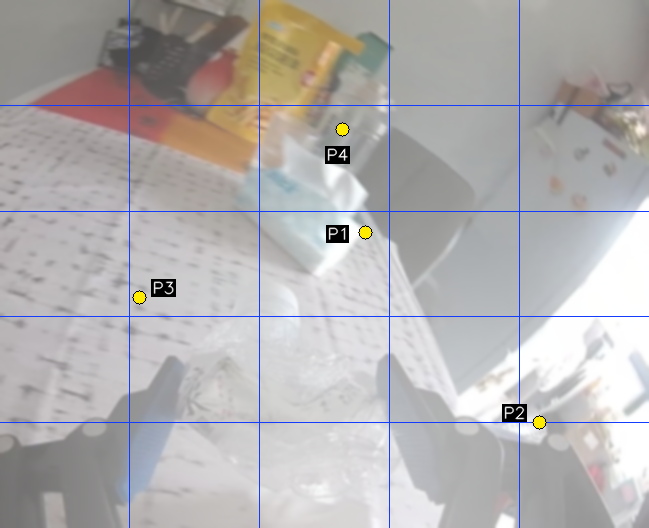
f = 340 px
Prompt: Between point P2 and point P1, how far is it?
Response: 2.657 m

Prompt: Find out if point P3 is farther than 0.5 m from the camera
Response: no

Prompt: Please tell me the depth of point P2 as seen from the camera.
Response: 2.144 m

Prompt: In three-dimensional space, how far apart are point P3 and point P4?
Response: 0.499 m

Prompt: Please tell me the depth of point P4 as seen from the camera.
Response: 0.608 m

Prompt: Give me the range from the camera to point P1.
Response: 0.594 m

